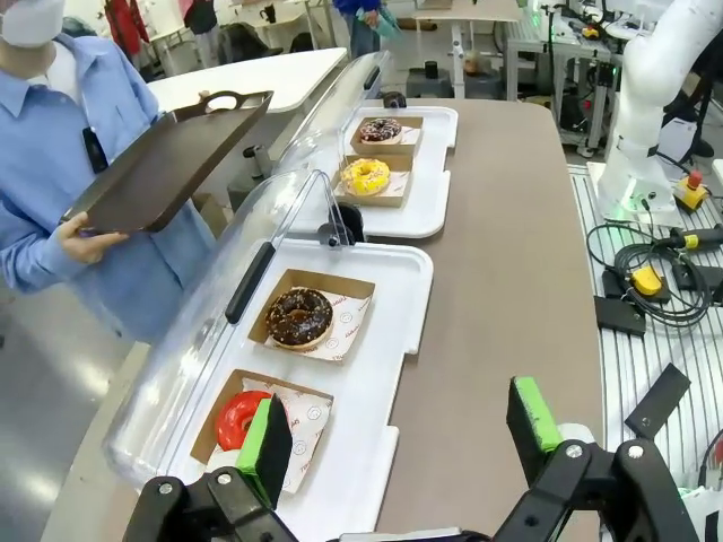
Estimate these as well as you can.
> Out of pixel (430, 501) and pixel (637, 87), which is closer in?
pixel (430, 501)
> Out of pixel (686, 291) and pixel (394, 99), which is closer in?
pixel (686, 291)
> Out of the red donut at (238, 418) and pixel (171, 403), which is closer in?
pixel (171, 403)
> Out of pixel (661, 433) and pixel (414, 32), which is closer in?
pixel (661, 433)
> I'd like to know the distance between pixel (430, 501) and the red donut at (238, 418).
roughly 0.237 m
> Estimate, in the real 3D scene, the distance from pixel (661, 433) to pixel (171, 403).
roughly 0.684 m
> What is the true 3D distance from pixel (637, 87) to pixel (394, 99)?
roughly 0.560 m
